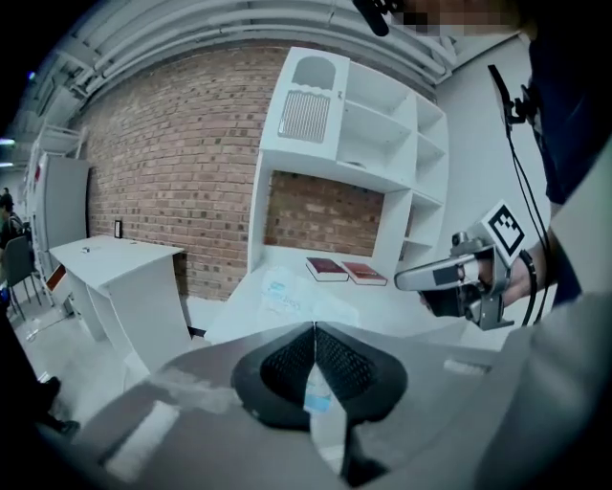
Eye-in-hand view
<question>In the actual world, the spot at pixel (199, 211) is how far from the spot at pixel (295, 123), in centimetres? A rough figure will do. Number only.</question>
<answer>73</answer>
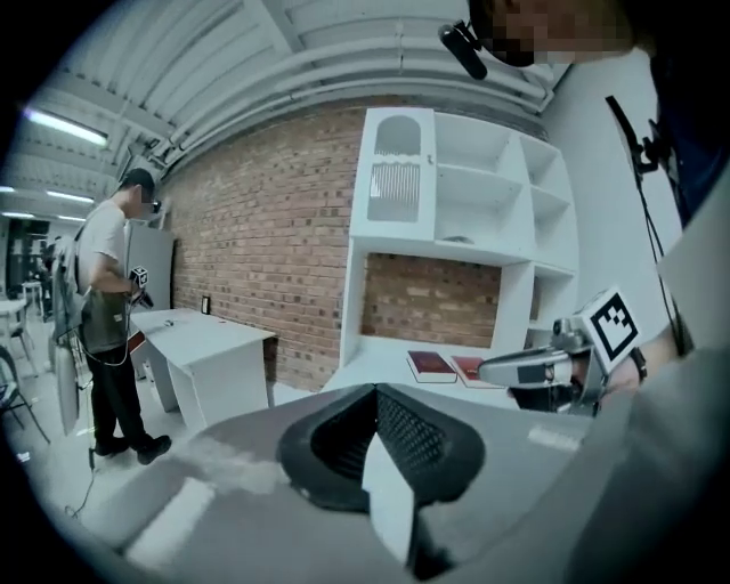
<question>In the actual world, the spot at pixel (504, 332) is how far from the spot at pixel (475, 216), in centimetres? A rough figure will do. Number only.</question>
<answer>56</answer>
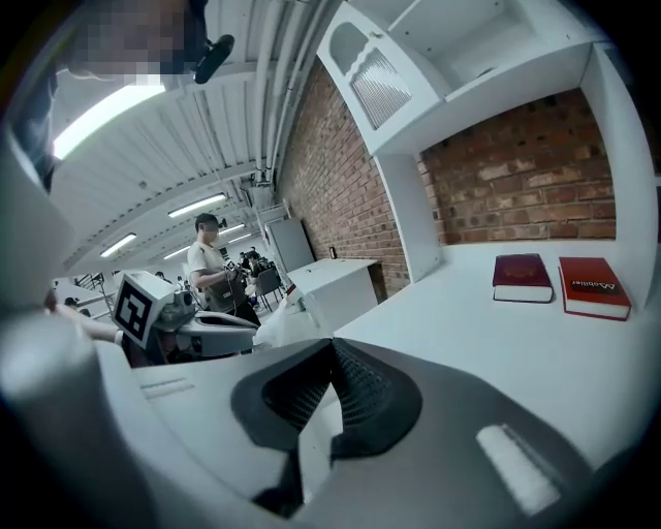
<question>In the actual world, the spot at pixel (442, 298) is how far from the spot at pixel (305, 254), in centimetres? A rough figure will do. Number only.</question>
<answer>217</answer>
